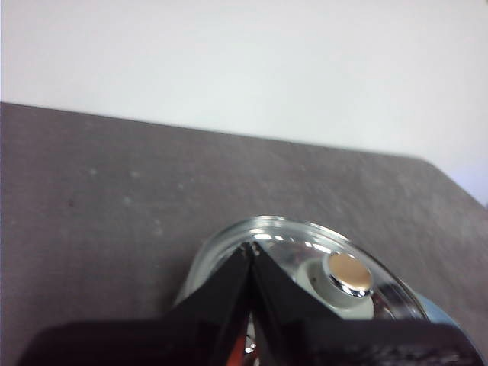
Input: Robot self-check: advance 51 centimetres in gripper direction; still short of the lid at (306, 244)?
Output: no
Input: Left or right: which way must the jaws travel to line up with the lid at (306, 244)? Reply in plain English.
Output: Going by the photo, right.
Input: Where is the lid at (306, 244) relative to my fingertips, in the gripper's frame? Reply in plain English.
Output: You'd move 6.5 centimetres to the right, 13.5 centimetres down and 23.6 centimetres forward.
